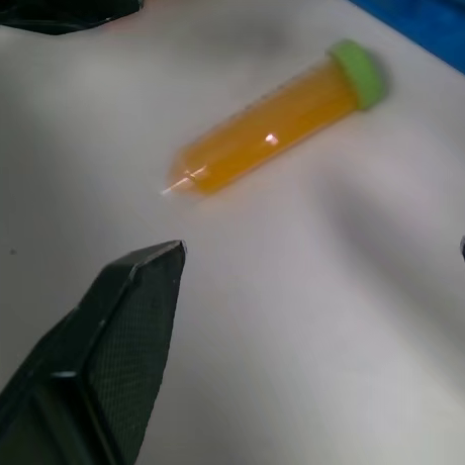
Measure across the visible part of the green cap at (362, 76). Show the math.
Physical span ≈ 3.4 cm
Endpoints: (343, 41), (377, 103)
Apparent span = √((377 - 343)² + (103 - 41)²) = 71 px
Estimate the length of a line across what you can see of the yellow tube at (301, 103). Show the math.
Physical span ≈ 12.3 cm
Endpoints: (169, 177), (374, 64)
Apparent span = √((374 - 169)² + (177 - 64)²) = 234 px
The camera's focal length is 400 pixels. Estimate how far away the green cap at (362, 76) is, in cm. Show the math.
Depth = focal length · physical span / apparent span = 400 · 3.4 / 71 = 19.2 cm
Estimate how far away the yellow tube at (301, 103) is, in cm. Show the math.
Depth = focal length · physical span / apparent span = 400 · 12.3 / 234 = 21.0 cm
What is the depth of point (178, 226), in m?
0.21
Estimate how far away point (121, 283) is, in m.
0.07
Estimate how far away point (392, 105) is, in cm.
20.5
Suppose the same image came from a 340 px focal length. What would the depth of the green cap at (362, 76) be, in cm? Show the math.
Depth = focal length · physical span / apparent span = 340 · 3.4 / 71 = 16.3 cm
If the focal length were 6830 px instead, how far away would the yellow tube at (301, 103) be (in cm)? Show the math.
Depth = focal length · physical span / apparent span = 6830 · 12.3 / 234 = 359.0 cm
